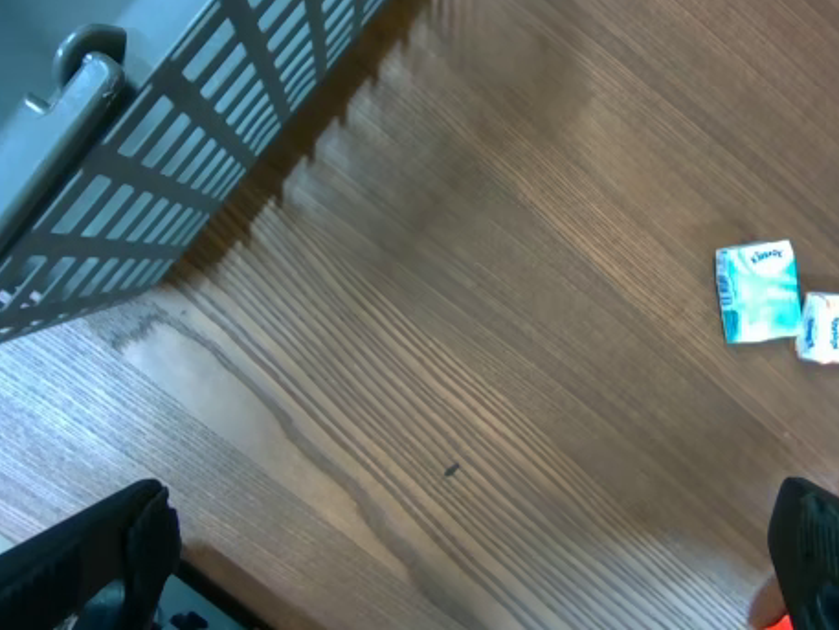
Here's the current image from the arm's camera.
> Before the grasp: does the teal pack fit within a 4 centimetres grip aperture?
No
> Estimate how far from the lens the teal pack is.
Roughly 43.8 centimetres
